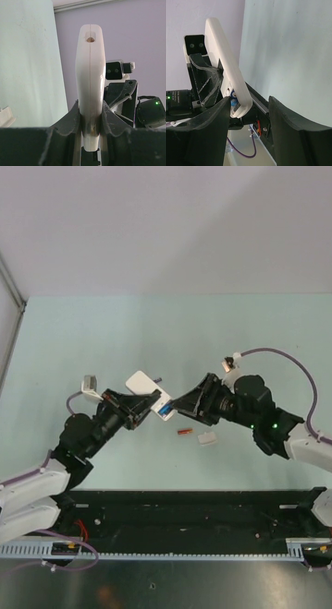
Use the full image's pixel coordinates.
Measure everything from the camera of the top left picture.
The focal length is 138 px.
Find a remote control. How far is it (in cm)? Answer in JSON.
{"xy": [90, 77], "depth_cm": 7.7}
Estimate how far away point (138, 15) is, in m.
0.799
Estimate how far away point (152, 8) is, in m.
0.792
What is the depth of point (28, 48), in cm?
43.6
